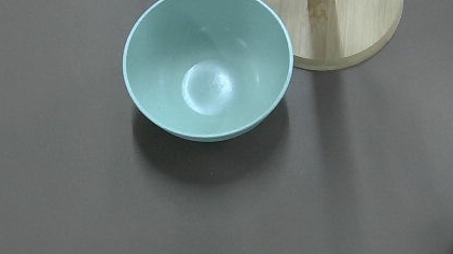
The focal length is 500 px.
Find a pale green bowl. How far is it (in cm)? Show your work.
Position in the image: (207, 59)
Edges: (150, 119), (265, 4)
Size in pixels = √((265 - 150)² + (119 - 4)²) = 163 px
Physical size ≈ 13.2 cm
Depth = focal length · physical size / size in pixels = 500 · 13.2 / 163 = 40.5 cm
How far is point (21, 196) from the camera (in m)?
0.42
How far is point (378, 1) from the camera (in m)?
0.45
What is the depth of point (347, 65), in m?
0.44
